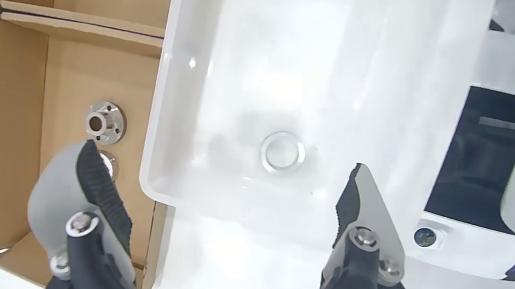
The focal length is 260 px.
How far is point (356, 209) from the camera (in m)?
0.097
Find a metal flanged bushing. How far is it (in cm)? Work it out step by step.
Position in the image: (104, 124)
Opposite edges: (105, 101), (105, 145)
Size in pixels = 145 - 101 = 44 px
True size ≈ 5.4 cm
Distance from the camera = focal length × true size / size in pixels = 260 × 5.4 / 44 = 31.9 cm
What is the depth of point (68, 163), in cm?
9.2
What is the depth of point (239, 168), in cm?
30.5
